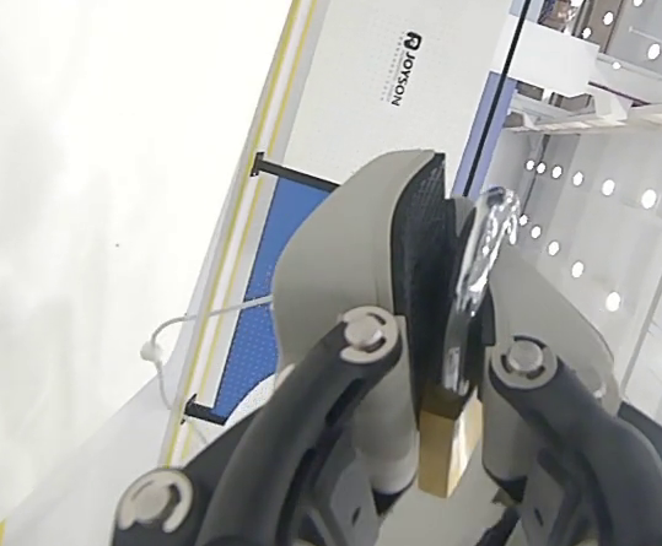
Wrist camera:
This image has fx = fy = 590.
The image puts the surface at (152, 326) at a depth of two feet.
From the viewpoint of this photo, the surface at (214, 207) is two feet away.
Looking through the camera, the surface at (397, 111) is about eleven feet away.
